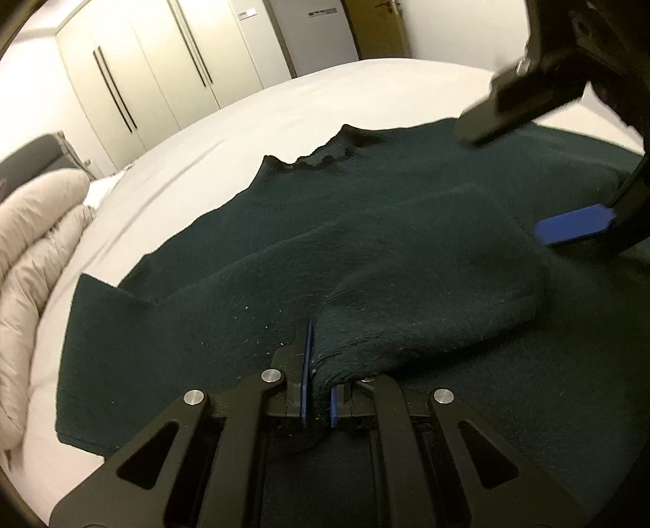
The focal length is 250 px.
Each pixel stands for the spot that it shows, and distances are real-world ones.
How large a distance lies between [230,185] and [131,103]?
2.29m

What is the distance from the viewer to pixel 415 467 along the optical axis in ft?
0.14

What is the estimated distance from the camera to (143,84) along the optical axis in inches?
53.66

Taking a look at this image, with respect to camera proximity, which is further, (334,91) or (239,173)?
(334,91)

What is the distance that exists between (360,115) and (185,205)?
1.210 feet

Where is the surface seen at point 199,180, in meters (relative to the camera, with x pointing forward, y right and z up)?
(0.452, -0.242, 0.169)

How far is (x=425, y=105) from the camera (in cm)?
39.6

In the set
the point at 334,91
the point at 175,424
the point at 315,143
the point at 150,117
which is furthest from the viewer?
the point at 150,117

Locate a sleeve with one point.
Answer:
(406,284)

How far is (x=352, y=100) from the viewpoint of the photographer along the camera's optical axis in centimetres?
50.4

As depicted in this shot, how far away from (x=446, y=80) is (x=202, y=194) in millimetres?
705

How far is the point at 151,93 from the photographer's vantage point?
145.7 cm

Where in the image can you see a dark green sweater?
[406,195]

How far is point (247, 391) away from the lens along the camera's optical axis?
7.3cm

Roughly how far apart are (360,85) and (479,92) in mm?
352

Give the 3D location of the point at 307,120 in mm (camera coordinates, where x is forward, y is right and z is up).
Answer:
(481, -23, 311)

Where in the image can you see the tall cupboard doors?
[142,81]

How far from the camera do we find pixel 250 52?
1.59m

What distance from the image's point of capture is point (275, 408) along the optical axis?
7.1cm

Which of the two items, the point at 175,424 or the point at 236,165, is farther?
the point at 236,165

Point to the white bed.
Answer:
(243, 121)
